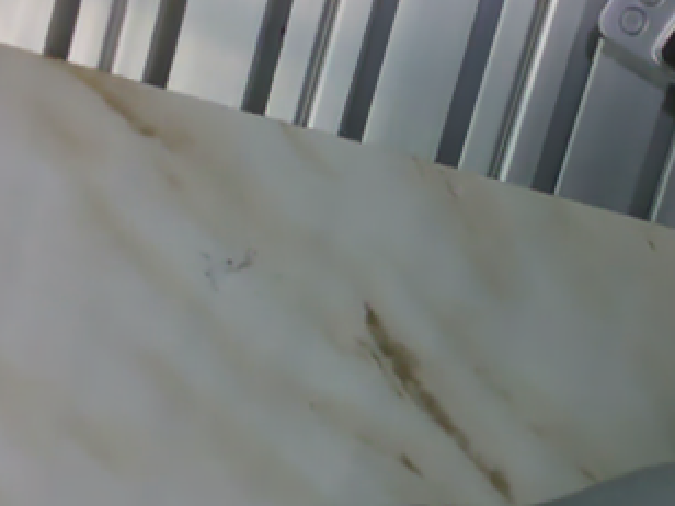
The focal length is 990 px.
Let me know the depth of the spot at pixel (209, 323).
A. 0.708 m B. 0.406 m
B. 0.406 m
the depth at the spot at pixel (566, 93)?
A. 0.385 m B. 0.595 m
A. 0.385 m
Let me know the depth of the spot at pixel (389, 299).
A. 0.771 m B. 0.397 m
B. 0.397 m
